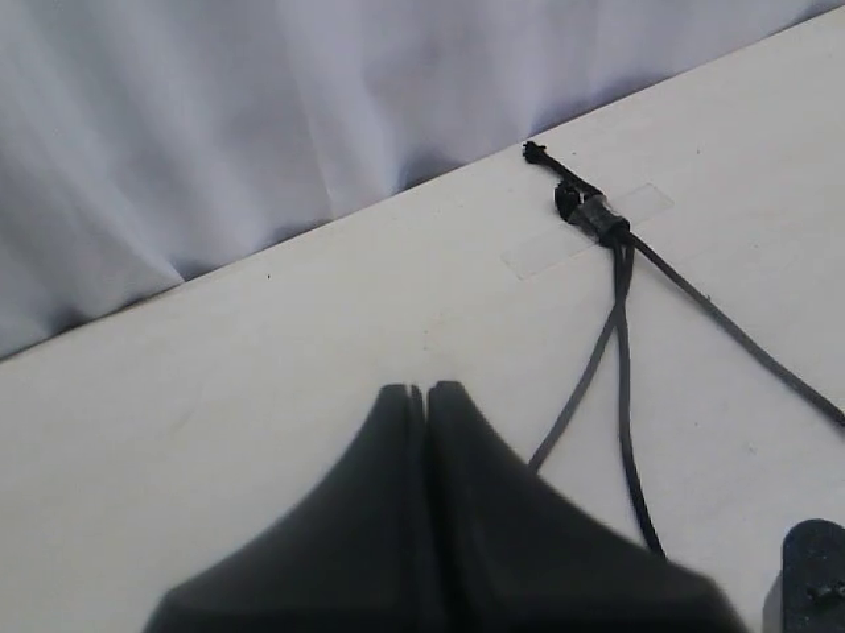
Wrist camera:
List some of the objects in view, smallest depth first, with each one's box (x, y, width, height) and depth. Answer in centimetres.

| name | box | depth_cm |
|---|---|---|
| white curtain | [0, 0, 842, 356] | 43.5 |
| black cable | [528, 257, 104, 214] | 47.3 |
| black cable | [610, 240, 55, 318] | 48.7 |
| clear tape strip | [502, 183, 171, 97] | 50.1 |
| black cable | [523, 141, 78, 61] | 56.2 |

